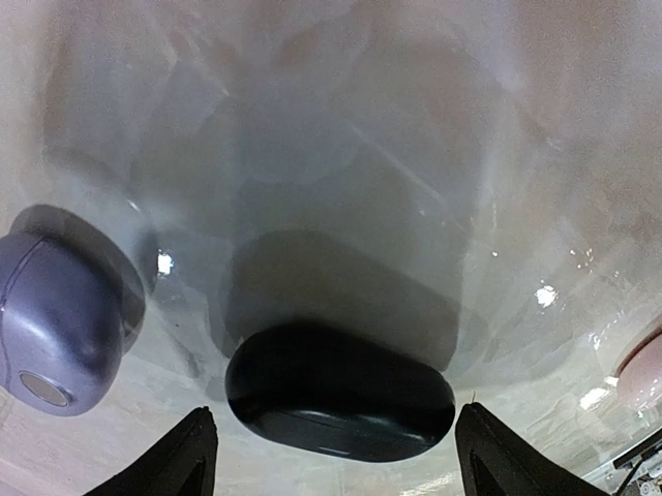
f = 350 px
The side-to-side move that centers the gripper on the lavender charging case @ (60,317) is 0.058 m left.
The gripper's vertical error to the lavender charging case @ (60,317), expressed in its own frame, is 0.049 m up.
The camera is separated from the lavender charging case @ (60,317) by 0.057 m.
